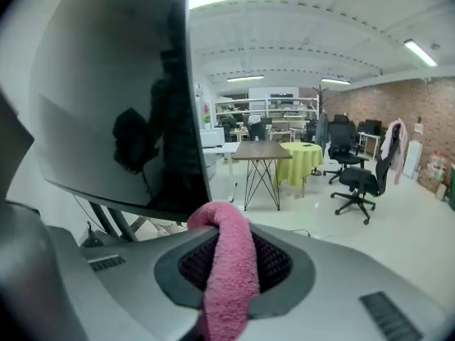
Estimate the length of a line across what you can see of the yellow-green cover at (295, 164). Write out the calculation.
Physical size ≈ 51.4 cm
Edge pixels: (277, 162), (316, 168)
Size in pixels = √((316 − 277)² + (168 − 162)²) = 39 px
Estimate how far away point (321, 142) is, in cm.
201.0
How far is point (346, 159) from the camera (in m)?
1.57
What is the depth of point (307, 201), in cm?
149.0
